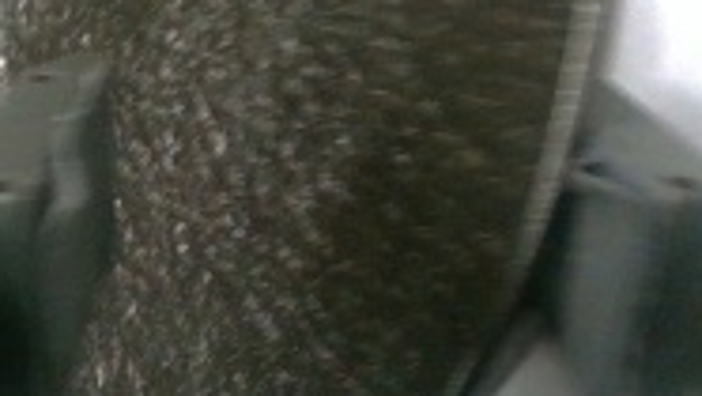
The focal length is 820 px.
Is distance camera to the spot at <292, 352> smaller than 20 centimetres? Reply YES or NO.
YES

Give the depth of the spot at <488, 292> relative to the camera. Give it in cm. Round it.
9 centimetres

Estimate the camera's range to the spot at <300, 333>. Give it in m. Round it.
0.11 metres

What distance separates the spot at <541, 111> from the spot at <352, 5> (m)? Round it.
0.03 metres

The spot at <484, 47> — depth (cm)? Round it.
9 centimetres

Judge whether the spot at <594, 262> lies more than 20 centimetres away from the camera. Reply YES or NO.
NO

